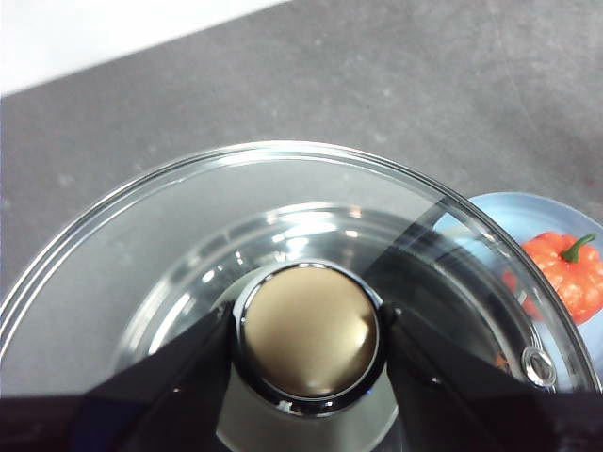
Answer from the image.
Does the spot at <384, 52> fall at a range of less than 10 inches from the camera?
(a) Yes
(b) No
(b) No

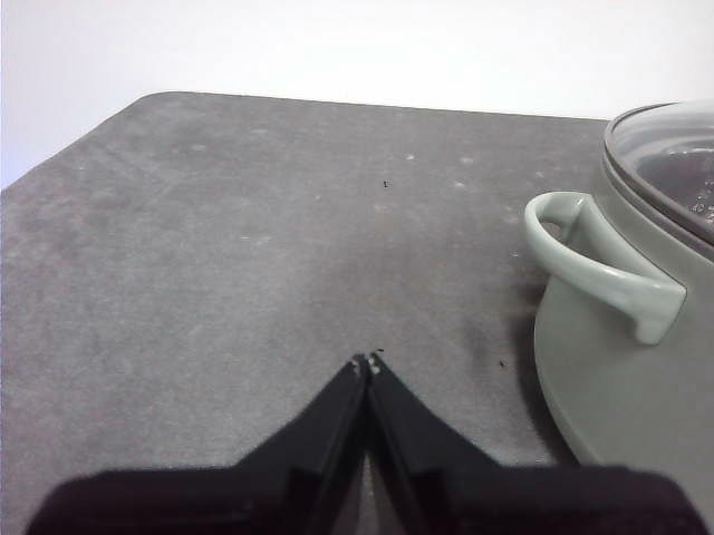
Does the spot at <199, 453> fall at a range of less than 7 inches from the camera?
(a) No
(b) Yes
(a) No

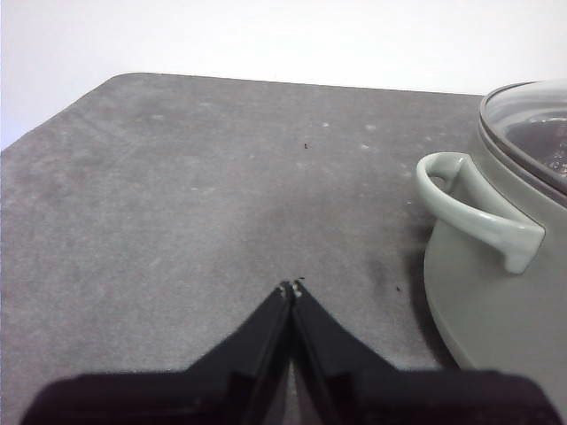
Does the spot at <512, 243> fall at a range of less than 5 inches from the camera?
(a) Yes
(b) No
(b) No

